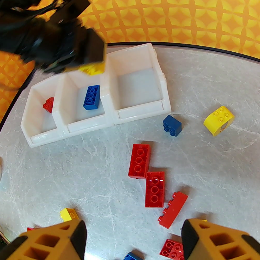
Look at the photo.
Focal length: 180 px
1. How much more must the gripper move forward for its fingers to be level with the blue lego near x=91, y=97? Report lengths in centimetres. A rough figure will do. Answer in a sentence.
To be level with the blue lego near x=91, y=97, the gripper must still advance 37 cm.
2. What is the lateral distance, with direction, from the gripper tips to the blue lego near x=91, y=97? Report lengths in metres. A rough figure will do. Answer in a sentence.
To line the gripper up with the blue lego near x=91, y=97, it needs to move 0.10 m to the left.
